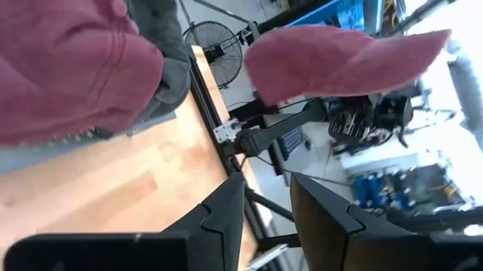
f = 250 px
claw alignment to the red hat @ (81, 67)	Left 0.154 m; up 0.041 m
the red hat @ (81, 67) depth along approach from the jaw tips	0.126 m
